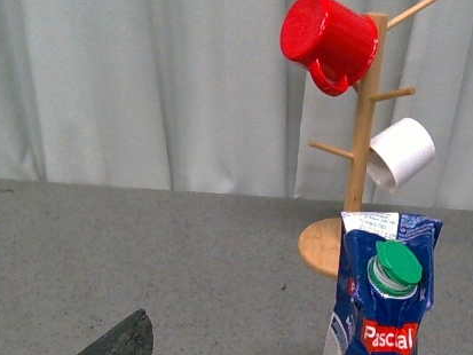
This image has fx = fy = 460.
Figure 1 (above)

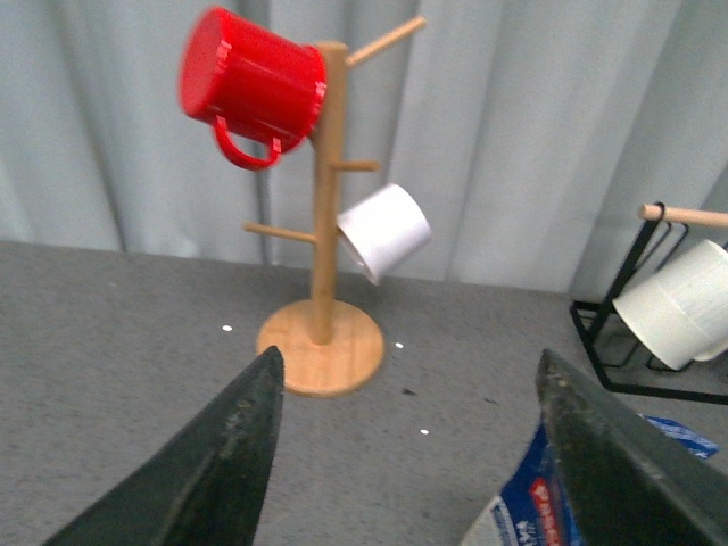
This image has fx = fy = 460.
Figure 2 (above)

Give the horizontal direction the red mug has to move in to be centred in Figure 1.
left
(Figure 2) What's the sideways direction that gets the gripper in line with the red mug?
left
